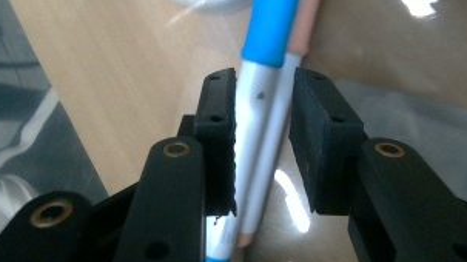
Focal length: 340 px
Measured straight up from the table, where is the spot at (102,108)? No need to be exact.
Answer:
0 inches
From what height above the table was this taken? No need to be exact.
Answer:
6 inches
